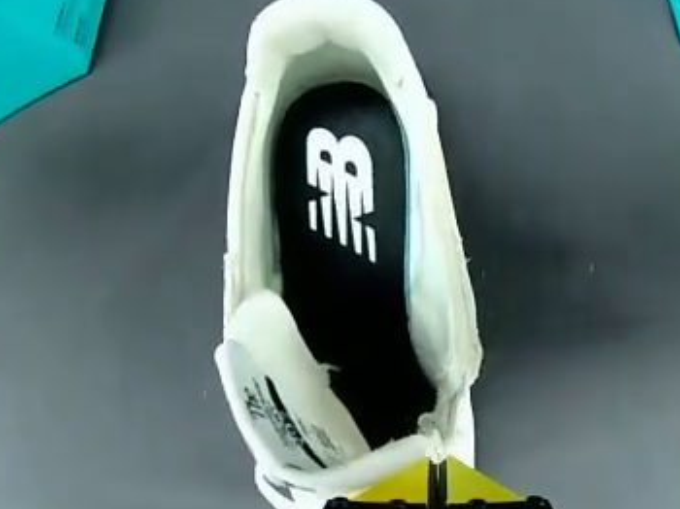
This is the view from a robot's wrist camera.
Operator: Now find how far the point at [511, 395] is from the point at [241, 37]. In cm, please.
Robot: approx. 26.6 cm
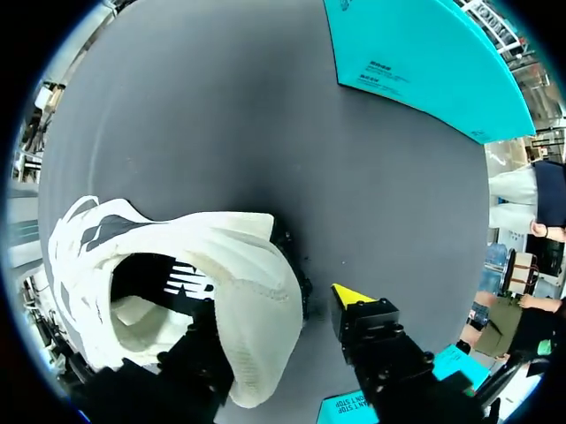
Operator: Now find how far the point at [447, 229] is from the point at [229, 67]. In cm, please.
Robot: approx. 31.5 cm
